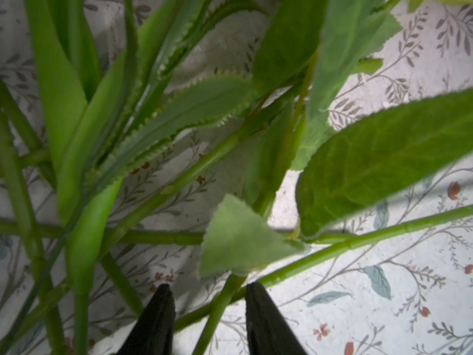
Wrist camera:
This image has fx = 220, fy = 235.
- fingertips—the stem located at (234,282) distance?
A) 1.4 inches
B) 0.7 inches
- B
